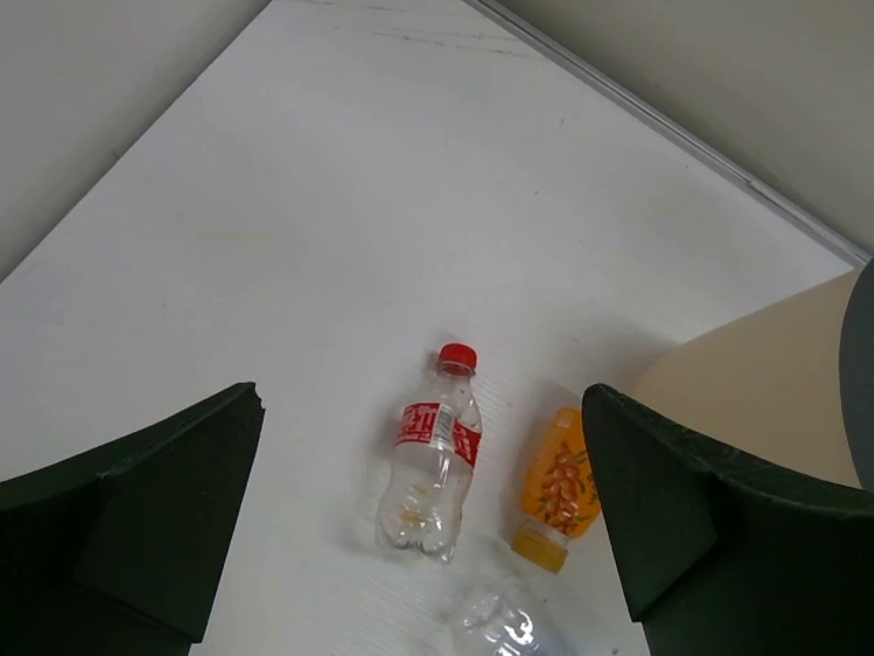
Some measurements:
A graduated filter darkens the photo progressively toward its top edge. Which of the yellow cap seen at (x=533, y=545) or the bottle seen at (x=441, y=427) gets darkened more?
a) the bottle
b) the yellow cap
a
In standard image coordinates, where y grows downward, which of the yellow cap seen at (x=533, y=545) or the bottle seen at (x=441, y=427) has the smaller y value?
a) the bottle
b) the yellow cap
a
